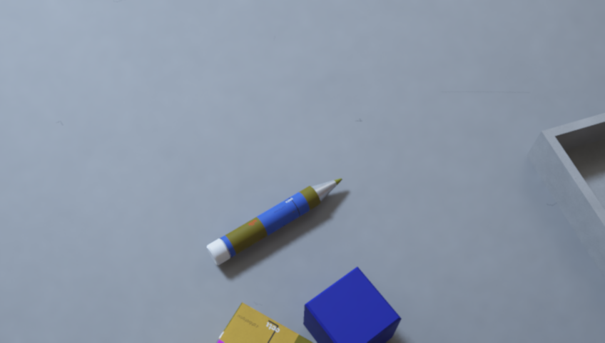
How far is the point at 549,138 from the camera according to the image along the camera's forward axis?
417 mm

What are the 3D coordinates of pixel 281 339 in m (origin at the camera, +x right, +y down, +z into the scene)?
(-0.012, 0.093, 0.332)

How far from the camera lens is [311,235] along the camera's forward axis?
0.410 metres

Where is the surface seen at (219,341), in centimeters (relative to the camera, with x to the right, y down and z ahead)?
(-4.6, 9.4, 33.0)

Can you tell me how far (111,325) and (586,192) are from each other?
1.044 feet

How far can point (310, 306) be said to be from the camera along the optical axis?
34.2cm

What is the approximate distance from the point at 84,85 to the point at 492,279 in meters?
0.339

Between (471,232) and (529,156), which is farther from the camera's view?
(529,156)

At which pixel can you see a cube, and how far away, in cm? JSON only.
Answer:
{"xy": [350, 312], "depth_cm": 34.1}

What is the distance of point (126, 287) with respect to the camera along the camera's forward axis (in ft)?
1.272

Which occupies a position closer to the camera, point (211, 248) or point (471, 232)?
point (211, 248)

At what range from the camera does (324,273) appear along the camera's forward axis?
39.5 cm

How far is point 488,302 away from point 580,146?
0.150 m

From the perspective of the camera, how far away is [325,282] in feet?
1.286

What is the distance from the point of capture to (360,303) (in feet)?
1.129

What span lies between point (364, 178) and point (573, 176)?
14.1 cm

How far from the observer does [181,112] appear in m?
0.463

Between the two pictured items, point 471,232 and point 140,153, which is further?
point 140,153
